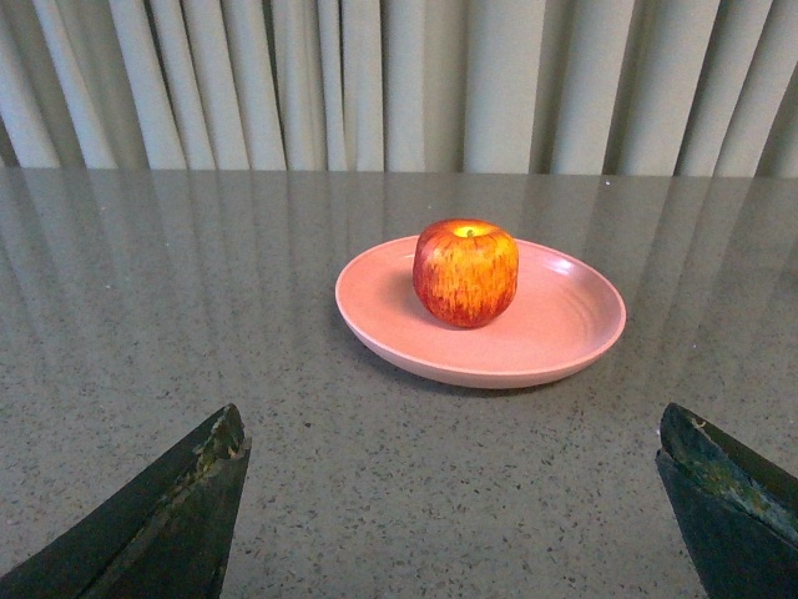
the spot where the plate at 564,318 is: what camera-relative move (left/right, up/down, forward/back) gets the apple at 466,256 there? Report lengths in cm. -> right: 7, down: 4, forward: 4
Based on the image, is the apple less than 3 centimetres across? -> no
